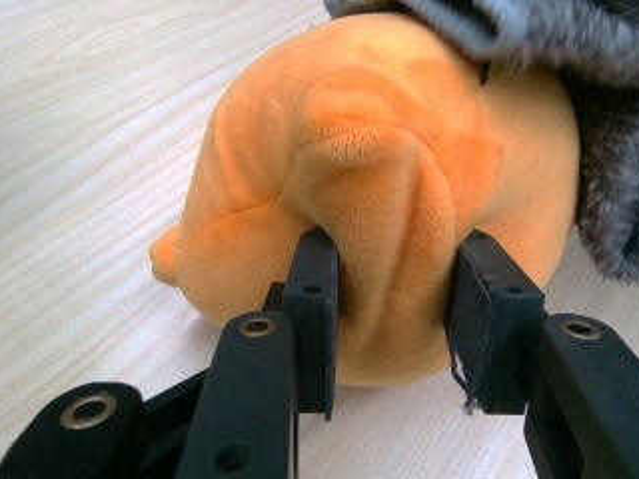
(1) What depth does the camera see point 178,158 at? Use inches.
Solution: I'd say 8.7 inches.
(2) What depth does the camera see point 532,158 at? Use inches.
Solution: I'd say 4.6 inches.
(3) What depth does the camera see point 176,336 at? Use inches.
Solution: I'd say 6.8 inches.
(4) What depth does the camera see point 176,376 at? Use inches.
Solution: I'd say 6.5 inches.
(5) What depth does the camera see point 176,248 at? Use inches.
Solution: I'd say 5.6 inches.
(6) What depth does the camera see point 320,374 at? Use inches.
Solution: I'd say 3.1 inches.
